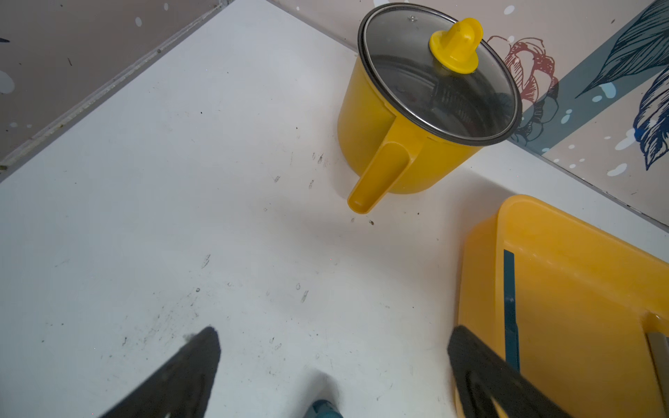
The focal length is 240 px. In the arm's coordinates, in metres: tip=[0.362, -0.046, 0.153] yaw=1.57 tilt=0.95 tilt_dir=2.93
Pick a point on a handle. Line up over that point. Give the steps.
Handle: pixel (402, 142)
Going straight down, the gripper lands at: (291, 330)
Error right in the picture ≈ 0.063 m
Error up in the picture ≈ 0.123 m
Picture right, in the arm's axes = (cos(yaw), sin(yaw)) = (cos(1.57), sin(1.57)) = (0.001, 1.000)
Picture up, in the arm's axes = (-sin(yaw), cos(yaw)) = (-1.000, 0.001)
Move = error right × picture right + error up × picture up = 0.063 × (0.001, 1.000) + 0.123 × (-1.000, 0.001) = (-0.123, 0.063) m
New position = tip + move = (0.362, -0.046) + (-0.123, 0.063) = (0.239, 0.017) m
Distance to move = √((-0.123)² + 0.063²) = 0.138 m
Lined up already (within 0.02 m)? 0.138 ≥ 0.02, so no
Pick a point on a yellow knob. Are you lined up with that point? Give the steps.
Yellow knob: pixel (454, 45)
Going straight down, the gripper lands at: (291, 330)
Error right in the picture ≈ 0.104 m
Error up in the picture ≈ 0.202 m
Picture right, in the arm's axes = (cos(yaw), sin(yaw)) = (cos(1.57), sin(1.57)) = (0.001, 1.000)
Picture up, in the arm's axes = (-sin(yaw), cos(yaw)) = (-1.000, 0.001)
Move = error right × picture right + error up × picture up = 0.104 × (0.001, 1.000) + 0.202 × (-1.000, 0.001) = (-0.202, 0.104) m
New position = tip + move = (0.362, -0.046) + (-0.202, 0.104) = (0.160, 0.058) m
Distance to move = √((-0.202)² + 0.104²) = 0.227 m
Lined up (within 0.02 m)? 0.227 ≥ 0.02, so no
